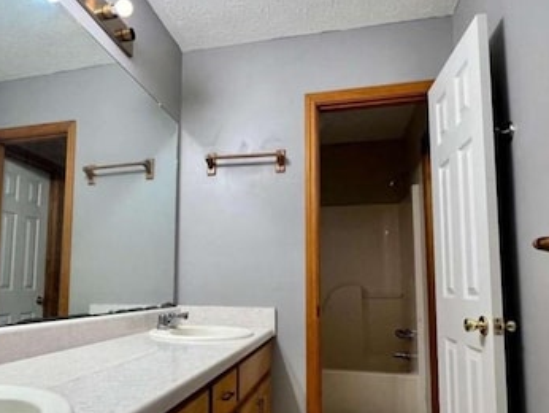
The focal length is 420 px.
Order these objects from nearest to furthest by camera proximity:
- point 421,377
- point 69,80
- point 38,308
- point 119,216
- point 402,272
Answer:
point 38,308, point 69,80, point 119,216, point 421,377, point 402,272

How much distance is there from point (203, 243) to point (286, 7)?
1.24 meters

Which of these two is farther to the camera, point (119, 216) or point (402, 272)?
point (402, 272)

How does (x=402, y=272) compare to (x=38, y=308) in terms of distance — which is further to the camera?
(x=402, y=272)

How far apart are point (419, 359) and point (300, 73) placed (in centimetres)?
202

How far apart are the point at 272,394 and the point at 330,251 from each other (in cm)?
202

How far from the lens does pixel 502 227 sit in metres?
1.61

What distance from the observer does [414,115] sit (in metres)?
3.30

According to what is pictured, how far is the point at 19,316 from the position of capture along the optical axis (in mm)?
1168

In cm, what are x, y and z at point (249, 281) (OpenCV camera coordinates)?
(-14, 40, 216)

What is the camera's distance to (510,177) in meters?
1.58

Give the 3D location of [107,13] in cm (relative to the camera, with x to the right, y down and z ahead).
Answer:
(-67, -75, 168)

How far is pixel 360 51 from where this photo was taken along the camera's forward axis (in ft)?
7.61

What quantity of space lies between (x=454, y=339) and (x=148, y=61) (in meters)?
1.85

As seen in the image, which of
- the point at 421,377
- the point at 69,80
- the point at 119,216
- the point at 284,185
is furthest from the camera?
the point at 421,377

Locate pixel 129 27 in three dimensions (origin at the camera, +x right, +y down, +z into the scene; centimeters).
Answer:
(-63, -75, 182)

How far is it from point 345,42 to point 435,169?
84 centimetres

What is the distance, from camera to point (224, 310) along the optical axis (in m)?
2.14

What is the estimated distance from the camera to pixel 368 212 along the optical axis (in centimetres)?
394

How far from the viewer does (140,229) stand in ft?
6.44

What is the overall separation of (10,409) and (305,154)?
1.79 meters

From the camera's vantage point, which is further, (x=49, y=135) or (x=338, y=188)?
(x=338, y=188)

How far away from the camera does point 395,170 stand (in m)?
3.91
